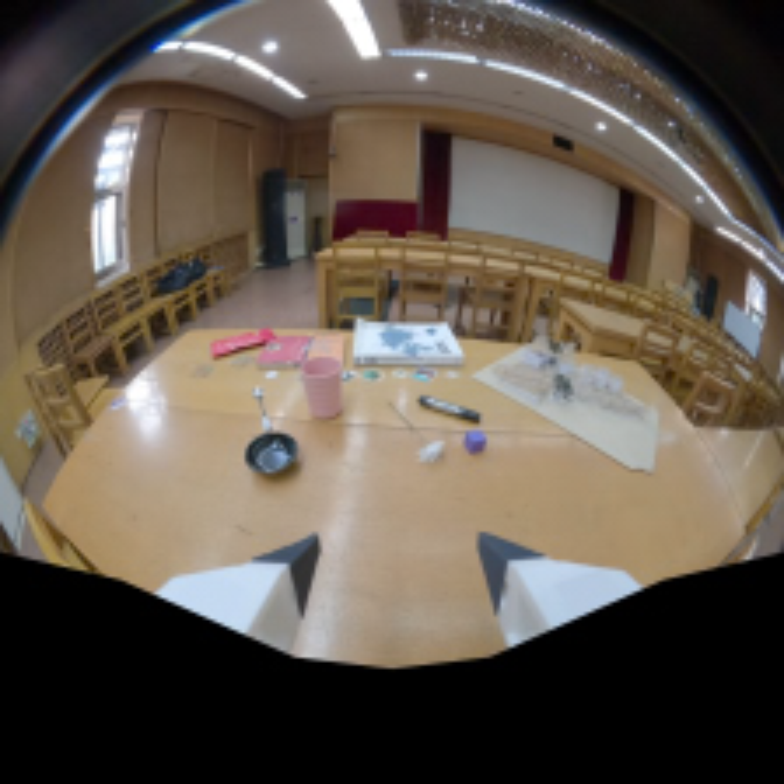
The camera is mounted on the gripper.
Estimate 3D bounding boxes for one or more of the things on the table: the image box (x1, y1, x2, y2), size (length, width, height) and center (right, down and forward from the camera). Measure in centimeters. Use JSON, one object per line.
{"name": "purple cube", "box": [466, 430, 486, 455], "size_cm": [3.8, 2.2, 2.7], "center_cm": [14.7, 9.4, 52.8]}

